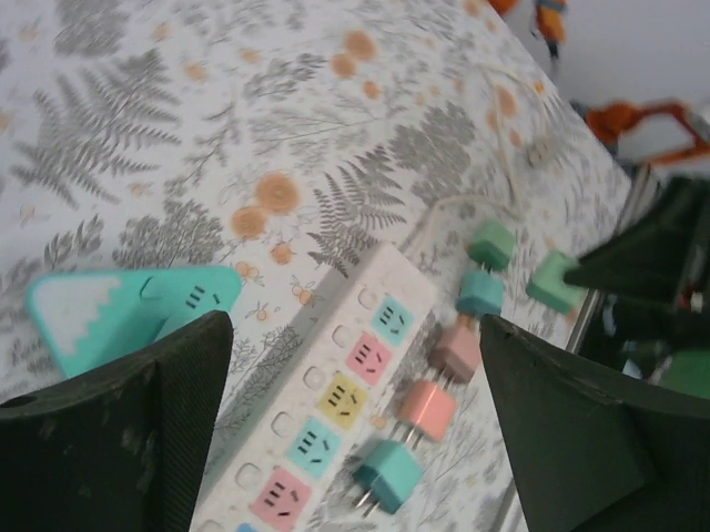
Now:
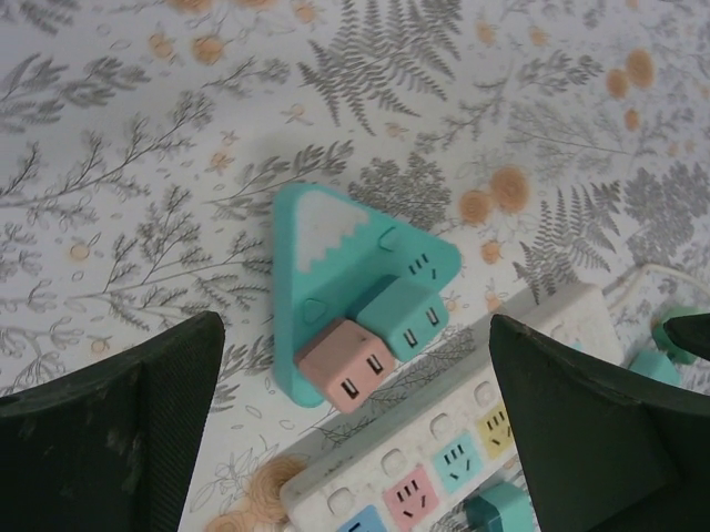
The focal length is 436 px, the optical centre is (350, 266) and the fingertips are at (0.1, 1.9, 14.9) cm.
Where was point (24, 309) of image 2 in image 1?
out of view
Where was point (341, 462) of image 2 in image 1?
[198, 499]
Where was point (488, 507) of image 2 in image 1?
[369, 470]
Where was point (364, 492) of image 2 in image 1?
[230, 515]
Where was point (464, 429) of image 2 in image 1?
[307, 416]
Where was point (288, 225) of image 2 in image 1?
[37, 321]
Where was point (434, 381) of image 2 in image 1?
[271, 387]
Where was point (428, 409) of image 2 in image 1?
[264, 415]
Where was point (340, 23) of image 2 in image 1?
[40, 117]
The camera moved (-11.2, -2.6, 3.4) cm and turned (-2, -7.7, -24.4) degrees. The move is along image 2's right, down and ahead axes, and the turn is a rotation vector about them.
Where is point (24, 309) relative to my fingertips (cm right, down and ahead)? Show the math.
Match in image 1: out of view, so can't triangulate
Estimated depth ≈ 23.5 cm
Right of the camera ≈ -17.8 cm
Down from the camera ≈ 2.3 cm
Offset = (right, down, depth) − fingertips = (-17.8, 2.3, 23.5) − (0.1, 1.9, 14.9) = (-17.9, 0.4, 8.6) cm
Would closing now pinch that exact spot? no
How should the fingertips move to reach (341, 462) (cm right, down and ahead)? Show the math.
Match in image 1: (198, 499)
Lens distortion: small
With the camera's turn undone = (198, 499) rotated by (2, 7.7, 24.4) degrees = (188, 404)
Disparity in x = 188 − 341 = -153 px
Pixels from centre = 188 − 350 = -162 px
Depth = (focal length × move right − pixels from centre × move ahead) / disparity = (436 × (-11.2) − (-162) × 3.4) / (-153) = (-4883.2 − (-550.8)) / (-153) = -4332.4 / (-153) = 28.3 cm
Right of the camera = (x − centre x) × depth / focal length = (341 − 350) × 28.3 / 436 = -0.6 cm
Down from the camera = (y − centre y) × depth / focal length = (462 − 266) × 28.3 / 436 = 12.7 cm
Offset = (right, down, depth) − fingertips = (-0.6, 12.7, 28.3) − (0.1, 1.9, 14.9) = (-0.7, 10.8, 13.4) cm
Would closing now pinch that exact spot? no
